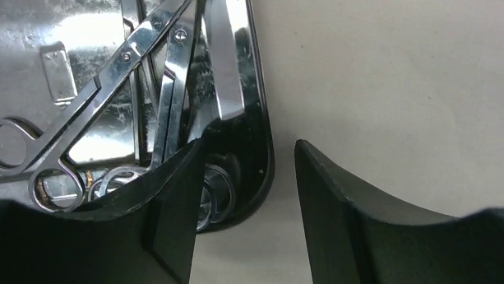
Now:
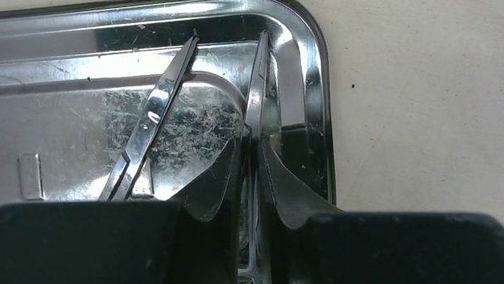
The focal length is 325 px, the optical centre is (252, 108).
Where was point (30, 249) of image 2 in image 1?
on the gripper
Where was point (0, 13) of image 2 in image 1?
out of view
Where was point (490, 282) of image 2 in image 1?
on the gripper
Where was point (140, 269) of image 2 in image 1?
on the gripper
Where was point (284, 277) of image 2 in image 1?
on the gripper
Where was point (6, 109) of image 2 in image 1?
out of view
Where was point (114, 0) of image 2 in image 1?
out of view
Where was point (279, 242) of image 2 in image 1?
on the gripper
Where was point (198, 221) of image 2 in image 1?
on the gripper
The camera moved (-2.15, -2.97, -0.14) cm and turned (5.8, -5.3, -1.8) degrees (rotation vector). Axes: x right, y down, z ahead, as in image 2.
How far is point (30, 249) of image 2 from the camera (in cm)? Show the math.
In image 1: it moves with the camera, so can't triangulate
Depth by eye ≈ 3.1 cm
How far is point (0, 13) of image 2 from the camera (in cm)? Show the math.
In image 1: out of view, so can't triangulate
Depth by eye ≈ 15.9 cm
